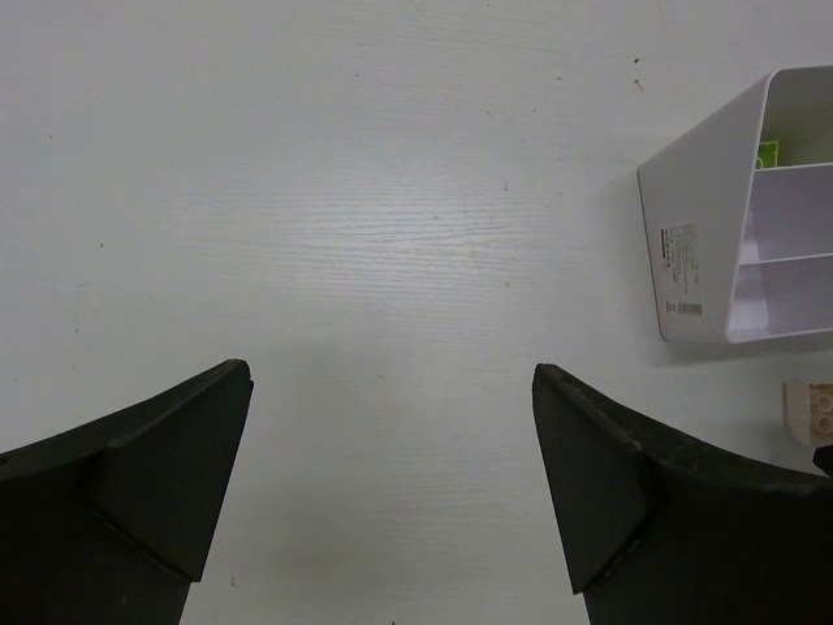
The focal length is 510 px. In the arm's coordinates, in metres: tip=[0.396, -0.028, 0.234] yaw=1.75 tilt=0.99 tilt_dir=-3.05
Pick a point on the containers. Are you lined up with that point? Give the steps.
Containers: pixel (703, 222)
Where the gripper would land if it went straight down: (362, 372)
Offset right in the picture ≈ 0.212 m
Offset up in the picture ≈ 0.095 m
Picture right, in the arm's axes = (cos(yaw), sin(yaw)) = (cos(1.75), sin(1.75)) = (-0.178, 0.984)
Picture up, in the arm's axes = (-sin(yaw), cos(yaw)) = (-0.984, -0.178)
Move = offset right * picture right + offset up * picture up = 0.212 * (-0.178, 0.984) + 0.095 * (-0.984, -0.178) = (-0.131, 0.192) m
Goal = tip + move = (0.396, -0.028) + (-0.131, 0.192) = (0.265, 0.164) m
Length of the move = sqrt((-0.131)^2 + 0.192^2) = 0.232 m
Lined up (within 0.02 m)? 0.232 >= 0.02, so no
